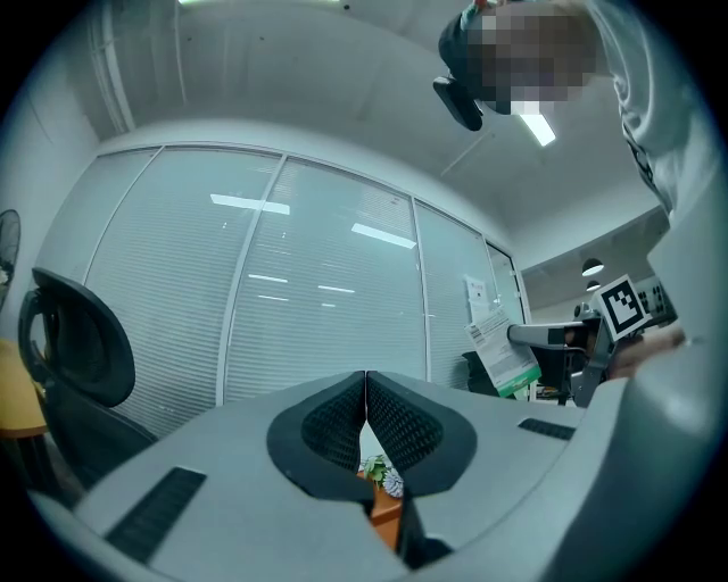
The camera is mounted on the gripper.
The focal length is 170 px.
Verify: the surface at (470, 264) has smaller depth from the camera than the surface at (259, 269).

No.

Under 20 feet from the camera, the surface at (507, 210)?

Yes.

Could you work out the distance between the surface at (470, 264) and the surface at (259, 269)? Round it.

Roughly 6 feet.

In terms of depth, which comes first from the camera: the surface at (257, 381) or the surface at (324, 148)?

The surface at (257, 381).

